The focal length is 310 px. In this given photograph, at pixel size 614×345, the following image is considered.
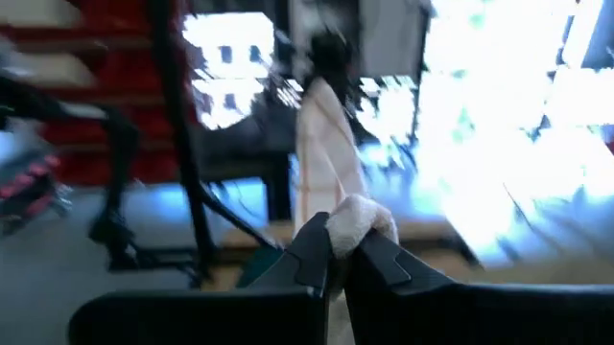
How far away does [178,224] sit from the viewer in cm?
229.7

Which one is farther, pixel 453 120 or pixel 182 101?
pixel 453 120

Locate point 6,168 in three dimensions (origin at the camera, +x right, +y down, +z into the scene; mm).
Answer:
(-2575, -45, 2628)

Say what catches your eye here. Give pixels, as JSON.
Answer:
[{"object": "towel", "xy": [326, 125]}]

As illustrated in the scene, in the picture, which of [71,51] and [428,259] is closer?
[428,259]

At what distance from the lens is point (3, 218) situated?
2.495 m

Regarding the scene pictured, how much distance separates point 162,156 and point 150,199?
426 millimetres

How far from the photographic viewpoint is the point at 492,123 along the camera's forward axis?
134.97 inches

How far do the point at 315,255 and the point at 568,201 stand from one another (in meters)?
3.308

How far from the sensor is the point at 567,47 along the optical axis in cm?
300.7

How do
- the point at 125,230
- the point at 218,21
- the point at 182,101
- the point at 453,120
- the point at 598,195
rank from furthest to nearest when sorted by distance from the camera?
the point at 453,120 → the point at 598,195 → the point at 218,21 → the point at 125,230 → the point at 182,101

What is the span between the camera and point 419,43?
3040 millimetres

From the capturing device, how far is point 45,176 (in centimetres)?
271.4

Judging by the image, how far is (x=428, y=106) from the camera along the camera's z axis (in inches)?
133.46

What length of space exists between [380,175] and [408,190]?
1.141ft

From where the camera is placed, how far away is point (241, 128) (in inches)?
50.15

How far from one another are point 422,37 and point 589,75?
1.734 metres

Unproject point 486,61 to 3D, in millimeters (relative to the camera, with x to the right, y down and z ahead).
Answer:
(1837, -1144, 3148)
